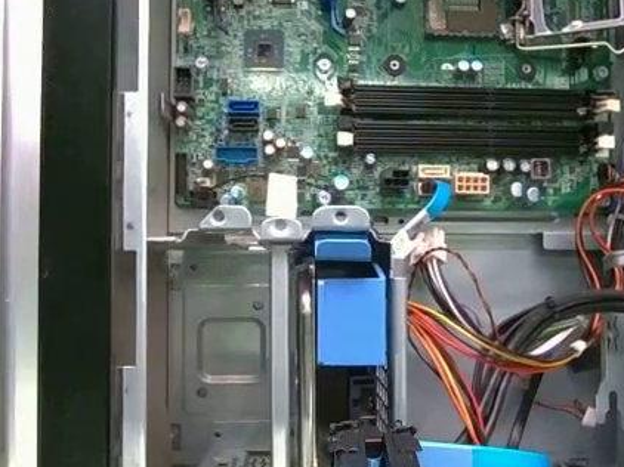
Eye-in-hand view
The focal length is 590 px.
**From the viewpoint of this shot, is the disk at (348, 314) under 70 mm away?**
No.

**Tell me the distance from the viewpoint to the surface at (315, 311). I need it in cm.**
Roughly 17.9 cm.

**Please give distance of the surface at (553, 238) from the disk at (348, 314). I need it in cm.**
Roughly 20.0 cm.

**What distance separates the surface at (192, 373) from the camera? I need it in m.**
Roughly 0.328 m.

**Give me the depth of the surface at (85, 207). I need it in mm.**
Roughly 159 mm.

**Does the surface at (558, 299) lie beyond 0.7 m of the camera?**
No.

